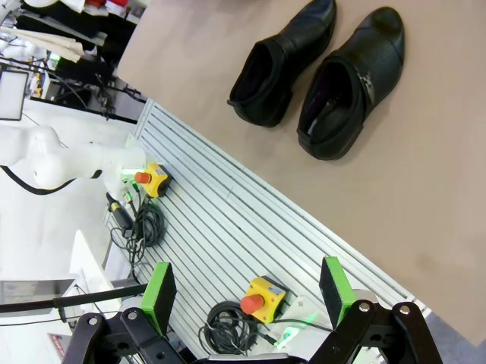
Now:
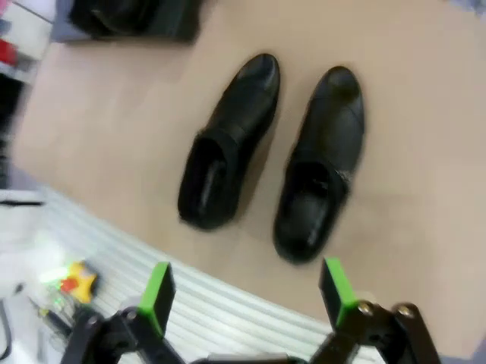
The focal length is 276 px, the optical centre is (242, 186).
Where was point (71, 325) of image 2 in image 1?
[135, 219]
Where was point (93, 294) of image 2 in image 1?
[162, 192]
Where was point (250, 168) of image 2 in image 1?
[303, 83]
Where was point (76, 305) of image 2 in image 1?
[143, 201]
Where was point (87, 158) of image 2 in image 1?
[181, 71]
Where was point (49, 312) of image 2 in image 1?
[119, 207]
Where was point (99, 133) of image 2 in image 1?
[194, 52]
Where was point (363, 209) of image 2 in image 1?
[392, 131]
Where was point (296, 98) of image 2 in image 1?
[349, 33]
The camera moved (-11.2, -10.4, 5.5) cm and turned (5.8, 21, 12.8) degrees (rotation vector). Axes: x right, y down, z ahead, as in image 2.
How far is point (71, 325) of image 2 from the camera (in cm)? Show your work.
Same point in image 1: (135, 219)
Lens distortion: too large to triangulate
Depth by eye ≈ 64.7 cm
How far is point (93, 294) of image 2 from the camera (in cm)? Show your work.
Same point in image 1: (162, 192)
Lens distortion: too large to triangulate
Depth by eye ≈ 64.8 cm
